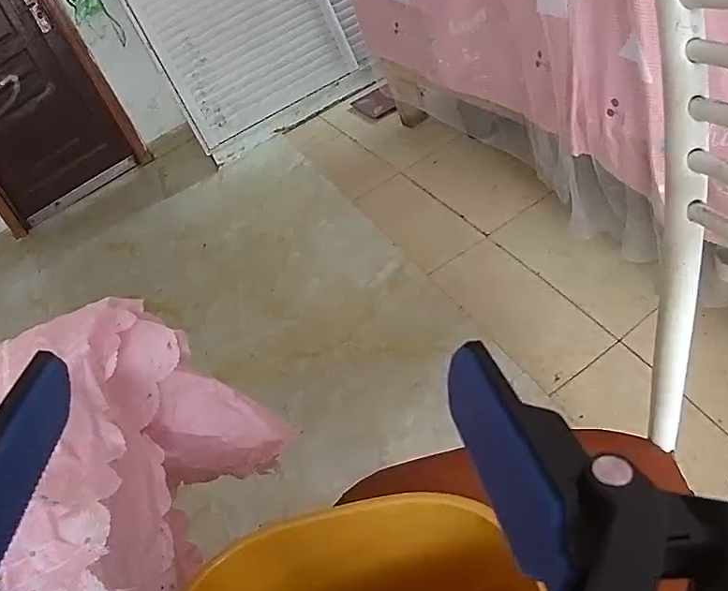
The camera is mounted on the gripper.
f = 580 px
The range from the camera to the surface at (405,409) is 116 centimeters.
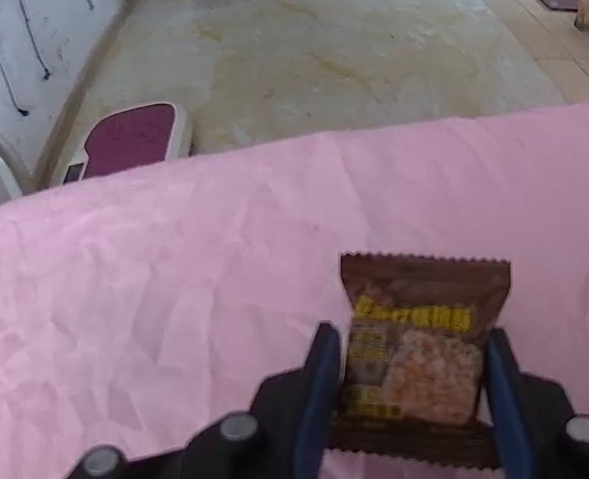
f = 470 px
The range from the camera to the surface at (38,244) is 20 centimeters.
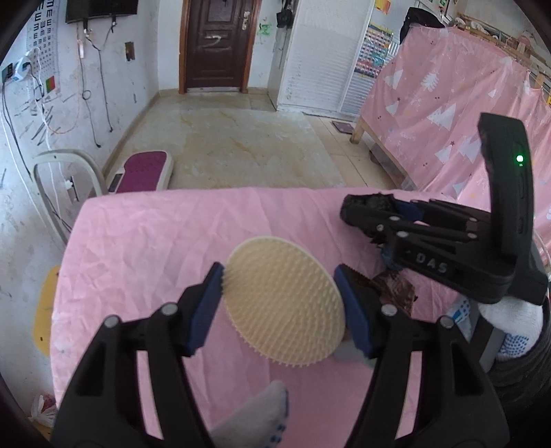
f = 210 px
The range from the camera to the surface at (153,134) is 152 centimeters.
